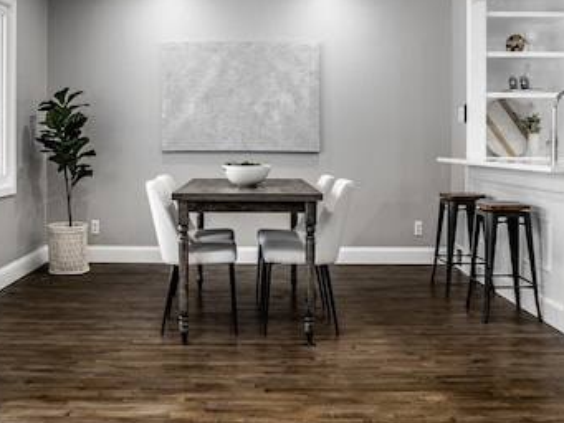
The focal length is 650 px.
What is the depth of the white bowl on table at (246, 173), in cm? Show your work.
Edge pixels: (222, 169), (270, 169)
Real size ≈ 30.8 cm
Size in pixels = 270 − 222 = 48 px
Depth = focal length × real size ÷ size in pixels = 650 × 30.8 ÷ 48 = 417.1 cm
